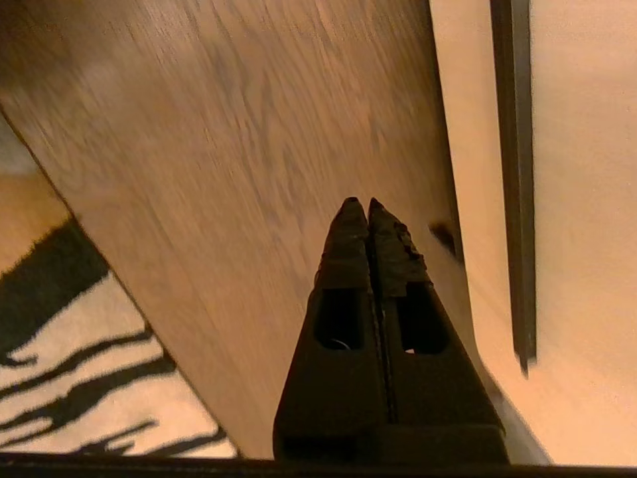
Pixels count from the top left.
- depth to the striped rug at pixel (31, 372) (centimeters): 60.3
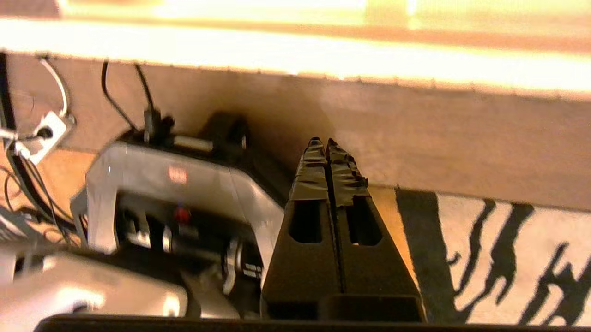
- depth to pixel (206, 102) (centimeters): 70.0
